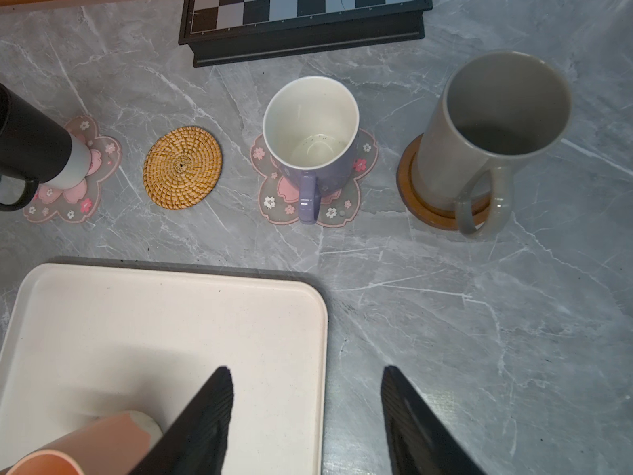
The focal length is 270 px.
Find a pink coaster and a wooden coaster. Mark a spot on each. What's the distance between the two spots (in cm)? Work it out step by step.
Pink coaster: pixel (74, 203), depth ≈ 36.5 cm
Wooden coaster: pixel (182, 167), depth ≈ 34.9 cm
Gap across the image ≈ 15.8 cm
Depth gap = 36.5 - 34.9 = 1.6 cm
Total distance = sqrt(gap across the image^2 + depth gap^2) = sqrt(15.8^2 + 1.6^2) = 15.9 cm
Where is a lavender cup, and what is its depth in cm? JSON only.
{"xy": [311, 115], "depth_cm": 28.8}
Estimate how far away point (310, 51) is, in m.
0.365
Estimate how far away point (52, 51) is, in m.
0.447
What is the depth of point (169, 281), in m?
0.318
